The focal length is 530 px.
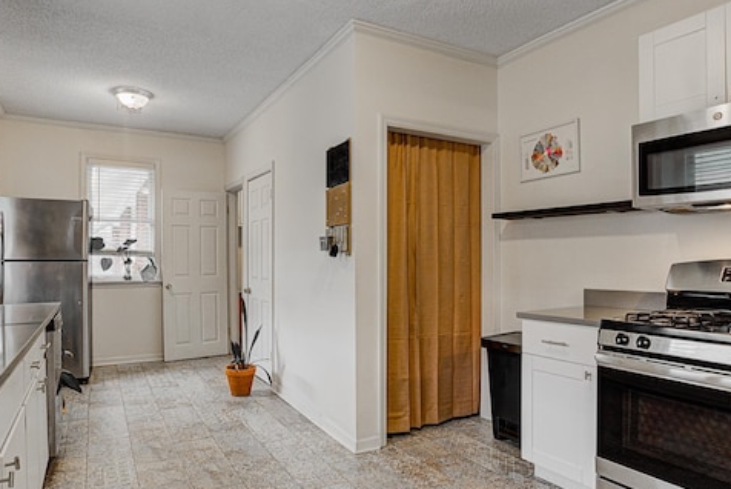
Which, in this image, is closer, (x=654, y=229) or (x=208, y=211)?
(x=654, y=229)

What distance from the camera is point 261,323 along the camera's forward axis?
5.05 m

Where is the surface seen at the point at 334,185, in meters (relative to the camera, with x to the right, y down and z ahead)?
(-0.21, -0.39, 3.49)

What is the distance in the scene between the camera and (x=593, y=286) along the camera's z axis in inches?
124

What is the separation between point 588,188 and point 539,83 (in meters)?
0.85

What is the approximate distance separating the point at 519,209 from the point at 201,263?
3950 mm

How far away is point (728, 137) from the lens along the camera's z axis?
2194 millimetres

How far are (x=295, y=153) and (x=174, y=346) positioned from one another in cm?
303

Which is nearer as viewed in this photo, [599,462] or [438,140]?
[599,462]

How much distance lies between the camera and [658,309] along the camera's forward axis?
2.74 meters

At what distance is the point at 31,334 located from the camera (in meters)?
2.11

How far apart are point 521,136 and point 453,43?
2.57 ft

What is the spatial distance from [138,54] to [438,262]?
261cm

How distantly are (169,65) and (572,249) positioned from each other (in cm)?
321

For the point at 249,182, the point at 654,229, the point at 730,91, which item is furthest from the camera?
the point at 249,182

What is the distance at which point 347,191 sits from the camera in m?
3.32

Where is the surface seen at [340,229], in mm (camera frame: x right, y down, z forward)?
(-164, -92, 3422)

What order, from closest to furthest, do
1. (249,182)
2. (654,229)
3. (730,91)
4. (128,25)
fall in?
(730,91) → (654,229) → (128,25) → (249,182)

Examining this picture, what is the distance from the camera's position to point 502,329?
3807 millimetres

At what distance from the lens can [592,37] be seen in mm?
3232

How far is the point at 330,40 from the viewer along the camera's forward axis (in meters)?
3.58

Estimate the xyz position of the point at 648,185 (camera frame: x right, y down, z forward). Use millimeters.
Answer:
(1346, -280, 2495)

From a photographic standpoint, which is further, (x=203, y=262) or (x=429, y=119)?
(x=203, y=262)
